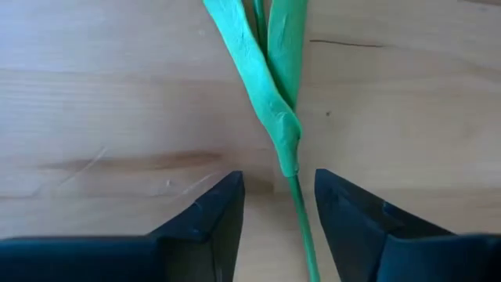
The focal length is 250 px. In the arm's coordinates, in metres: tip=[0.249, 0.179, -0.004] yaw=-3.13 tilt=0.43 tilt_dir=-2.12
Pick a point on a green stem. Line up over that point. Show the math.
Green stem: at (300, 211)
Where the gripper would land: (269, 179)
Offset right in the picture ≈ 0.015 m
Offset up in the picture ≈ -0.015 m
Picture right, in the arm's axes = (cos(yaw), sin(yaw)) = (cos(-3.13), sin(-3.13)) = (-1.000, -0.012)
Picture up, in the arm's axes = (-sin(yaw), cos(yaw)) = (0.012, -1.000)
Move = offset right × picture right + offset up × picture up = 0.015 × (-1.000, -0.012) + (-0.015) × (0.012, -1.000) = (-0.015, 0.015) m
Target = tip + move = (0.249, 0.179) + (-0.015, 0.015) = (0.234, 0.194) m
Length of the move = √((-0.015)² + 0.015²) = 0.021 m
Lined up to begin with (within 0.02 m)? 0.021 ≥ 0.02, so no
